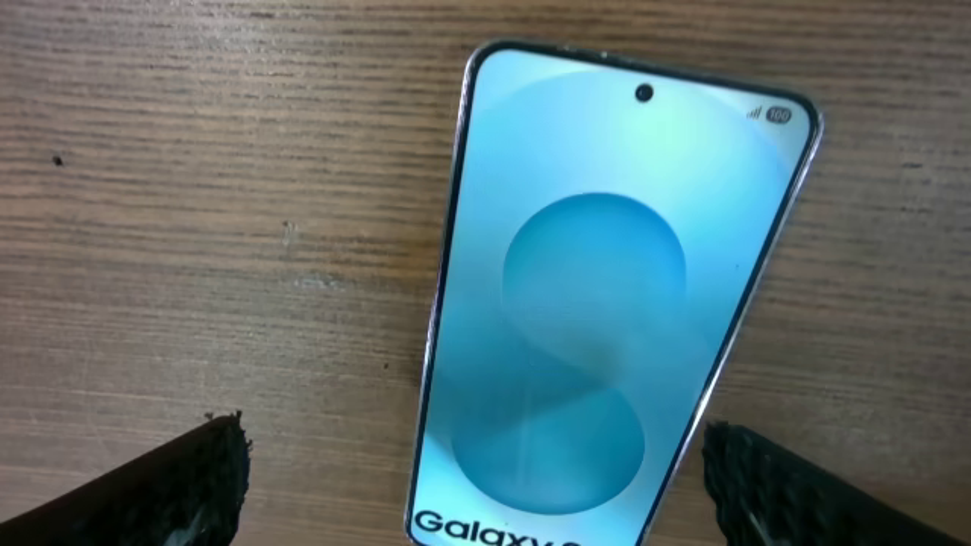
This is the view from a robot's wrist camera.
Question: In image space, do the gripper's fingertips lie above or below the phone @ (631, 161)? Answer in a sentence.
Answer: The gripper's fingertips appear below the phone @ (631, 161) in the camera image.

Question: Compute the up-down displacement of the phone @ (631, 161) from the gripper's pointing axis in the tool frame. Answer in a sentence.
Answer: The TCP, moving up or down in the tool frame to center on the phone @ (631, 161), needs to go 4.9 cm up.

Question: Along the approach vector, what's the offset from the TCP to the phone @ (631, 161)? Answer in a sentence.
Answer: Ignoring sideways offset, the phone @ (631, 161) is ahead of the fingertips along the approach axis by 3.1 cm.

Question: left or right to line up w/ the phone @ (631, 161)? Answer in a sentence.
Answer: From the hand's current position, the phone @ (631, 161) is to the right.

